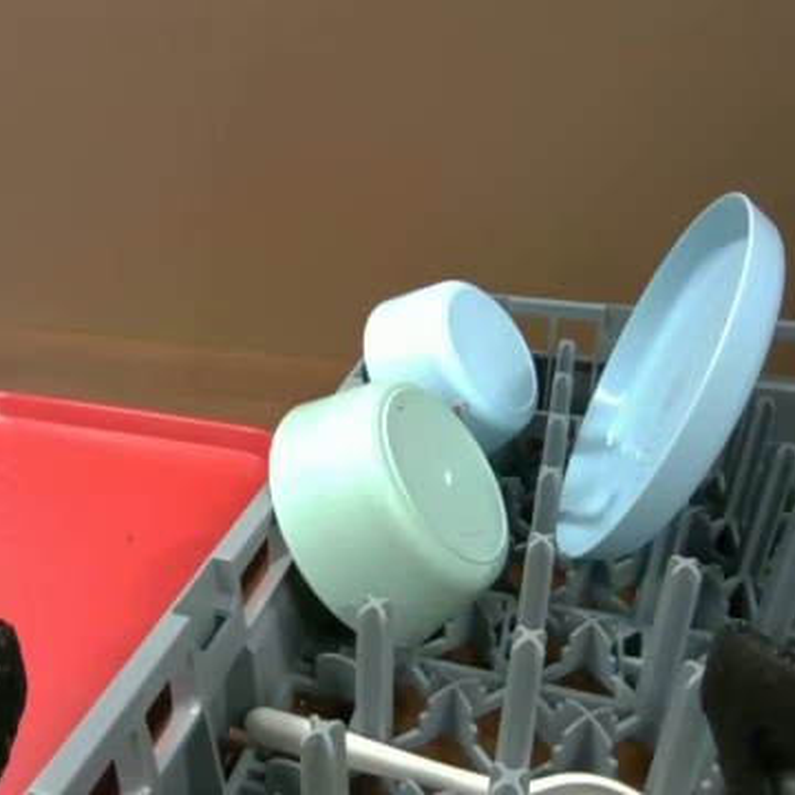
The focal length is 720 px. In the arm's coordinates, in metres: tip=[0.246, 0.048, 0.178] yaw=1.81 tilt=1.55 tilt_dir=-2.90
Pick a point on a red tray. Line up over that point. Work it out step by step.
Red tray: pixel (34, 511)
Spot straight below the gripper: below the image
Gap right in the image ≈ -0.206 m
Gap up in the image ≈ 0.297 m
Image right, in the arm's axes = (cos(yaw), sin(yaw)) = (cos(1.81), sin(1.81)) = (-0.237, 0.972)
Image up, in the arm's axes = (-sin(yaw), cos(yaw)) = (-0.972, -0.237)
Move = gap right × image right + gap up × image up = -0.206 × (-0.237, 0.972) + 0.297 × (-0.972, -0.237) = (-0.240, -0.271) m
Target = tip + move = (0.246, 0.048) + (-0.240, -0.271) = (0.006, -0.223) m
Distance to move = √((-0.240)² + (-0.271)²) = 0.362 m
Lined up before moving (within 0.02 m)? 0.362 ≥ 0.02, so no
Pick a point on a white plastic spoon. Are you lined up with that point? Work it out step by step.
White plastic spoon: pixel (279, 729)
Spot straight below the gripper: below the image
Gap right in the image ≈ -0.032 m
Gap up in the image ≈ 0.119 m
Image right, in the arm's axes = (cos(yaw), sin(yaw)) = (cos(1.81), sin(1.81)) = (-0.237, 0.972)
Image up, in the arm's axes = (-sin(yaw), cos(yaw)) = (-0.972, -0.237)
Move = gap right × image right + gap up × image up = -0.032 × (-0.237, 0.972) + 0.119 × (-0.972, -0.237) = (-0.108, -0.059) m
Target = tip + move = (0.246, 0.048) + (-0.108, -0.059) = (0.138, -0.011) m
Distance to move = √((-0.108)² + (-0.059)²) = 0.123 m
Lined up (within 0.02 m)? 0.123 ≥ 0.02, so no
